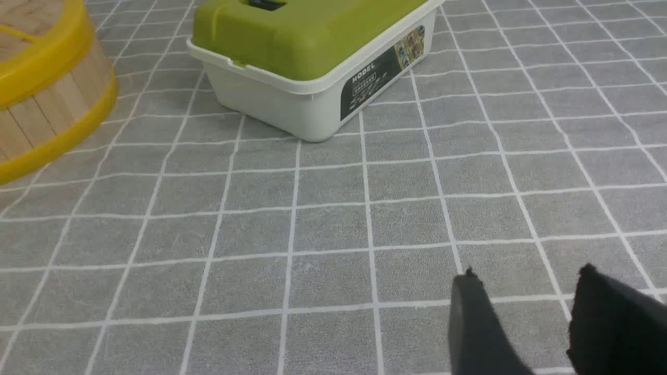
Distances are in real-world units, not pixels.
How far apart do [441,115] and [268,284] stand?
19.9 centimetres

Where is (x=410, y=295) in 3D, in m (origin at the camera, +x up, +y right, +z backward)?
(-0.054, 0.036, -0.257)

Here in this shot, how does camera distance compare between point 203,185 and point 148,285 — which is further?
point 203,185

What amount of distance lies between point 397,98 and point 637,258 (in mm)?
219

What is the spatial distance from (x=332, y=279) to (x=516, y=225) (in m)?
0.115

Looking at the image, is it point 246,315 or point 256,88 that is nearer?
point 246,315

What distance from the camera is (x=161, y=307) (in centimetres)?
26.8

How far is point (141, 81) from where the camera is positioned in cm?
47.6

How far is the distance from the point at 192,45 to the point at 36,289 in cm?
20.1

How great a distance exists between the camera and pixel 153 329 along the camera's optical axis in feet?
0.844

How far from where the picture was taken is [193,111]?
423mm

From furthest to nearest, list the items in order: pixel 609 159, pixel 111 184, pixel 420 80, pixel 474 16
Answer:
1. pixel 474 16
2. pixel 420 80
3. pixel 111 184
4. pixel 609 159

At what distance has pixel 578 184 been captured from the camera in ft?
1.000

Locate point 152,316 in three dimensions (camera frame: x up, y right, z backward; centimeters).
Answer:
(-6.7, -10.6, -26.3)

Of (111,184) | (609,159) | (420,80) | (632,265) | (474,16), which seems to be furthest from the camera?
(474,16)

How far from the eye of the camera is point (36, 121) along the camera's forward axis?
36.5 centimetres

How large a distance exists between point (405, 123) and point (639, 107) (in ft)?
0.576

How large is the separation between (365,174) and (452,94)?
123 millimetres

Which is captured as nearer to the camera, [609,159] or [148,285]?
[148,285]

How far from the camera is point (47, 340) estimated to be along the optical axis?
25.9cm

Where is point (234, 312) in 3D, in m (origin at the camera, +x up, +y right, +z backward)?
(-0.064, -0.060, -0.260)

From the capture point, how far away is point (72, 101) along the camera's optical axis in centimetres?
38.8

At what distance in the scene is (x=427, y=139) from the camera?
14.04 inches
